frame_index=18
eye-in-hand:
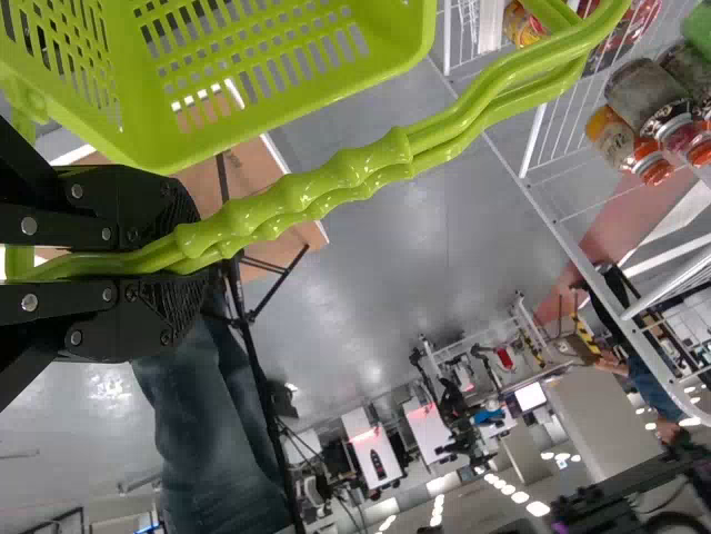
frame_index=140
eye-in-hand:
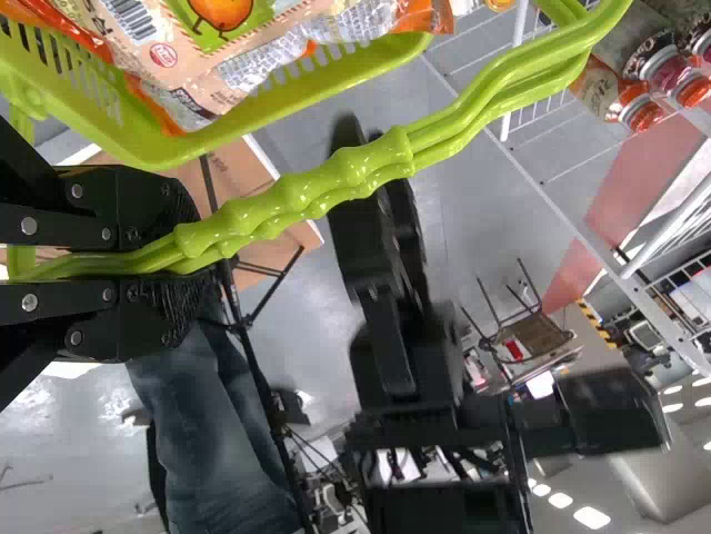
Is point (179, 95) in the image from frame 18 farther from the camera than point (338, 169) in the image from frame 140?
Yes.
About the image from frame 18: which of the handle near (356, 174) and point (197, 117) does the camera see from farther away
point (197, 117)
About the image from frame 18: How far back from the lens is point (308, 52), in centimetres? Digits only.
34.9
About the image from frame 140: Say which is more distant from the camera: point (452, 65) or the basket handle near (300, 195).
point (452, 65)
